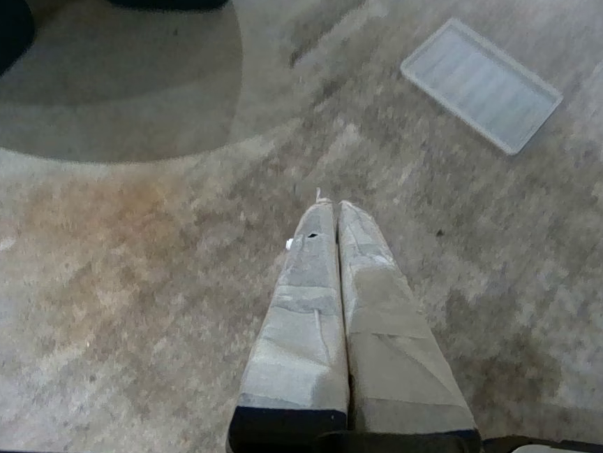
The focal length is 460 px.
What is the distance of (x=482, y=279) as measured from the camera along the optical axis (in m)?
0.729

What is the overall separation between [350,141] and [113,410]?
565 mm

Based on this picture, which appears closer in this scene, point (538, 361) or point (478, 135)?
point (538, 361)

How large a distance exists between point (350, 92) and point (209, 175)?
12.05 inches

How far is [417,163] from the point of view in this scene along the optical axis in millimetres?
800

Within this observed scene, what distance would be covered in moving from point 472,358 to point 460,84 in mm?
509

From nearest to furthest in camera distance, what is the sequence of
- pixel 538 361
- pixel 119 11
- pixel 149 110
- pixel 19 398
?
pixel 19 398 → pixel 538 361 → pixel 149 110 → pixel 119 11

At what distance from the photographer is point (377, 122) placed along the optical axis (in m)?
0.826

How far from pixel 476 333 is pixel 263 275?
1.116 feet

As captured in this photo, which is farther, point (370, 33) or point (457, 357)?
point (370, 33)

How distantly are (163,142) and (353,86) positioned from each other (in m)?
0.361

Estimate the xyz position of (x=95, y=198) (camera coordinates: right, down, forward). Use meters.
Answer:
(-0.333, -0.044, 0.721)

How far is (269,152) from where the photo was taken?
783 mm

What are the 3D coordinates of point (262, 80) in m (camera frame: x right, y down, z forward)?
(-0.074, -0.267, 0.840)

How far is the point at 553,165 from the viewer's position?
825 mm

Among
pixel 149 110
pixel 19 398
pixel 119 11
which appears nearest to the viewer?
pixel 19 398

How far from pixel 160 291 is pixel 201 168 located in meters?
0.218

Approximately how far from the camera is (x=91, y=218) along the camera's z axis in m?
0.708

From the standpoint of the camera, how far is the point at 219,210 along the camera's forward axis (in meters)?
0.734

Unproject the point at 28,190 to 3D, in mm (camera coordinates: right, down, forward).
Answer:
(-440, -58, 717)

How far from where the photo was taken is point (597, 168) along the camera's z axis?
83.2 centimetres

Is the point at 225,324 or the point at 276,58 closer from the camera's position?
the point at 225,324

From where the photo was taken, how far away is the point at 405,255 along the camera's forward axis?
73.1cm
